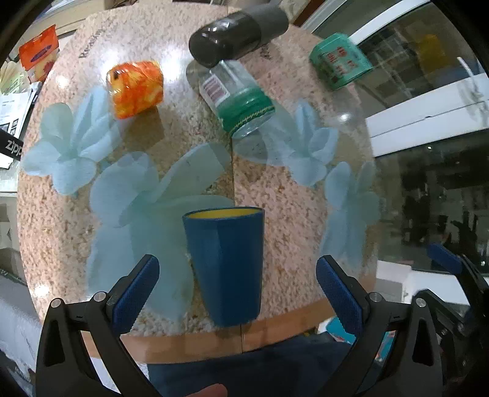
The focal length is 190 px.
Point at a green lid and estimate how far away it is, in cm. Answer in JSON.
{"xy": [250, 103], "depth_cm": 16.8}
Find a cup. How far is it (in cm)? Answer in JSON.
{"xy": [225, 239], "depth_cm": 14.1}
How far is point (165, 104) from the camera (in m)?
0.199
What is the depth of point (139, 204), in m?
0.186
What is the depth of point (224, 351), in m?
0.207
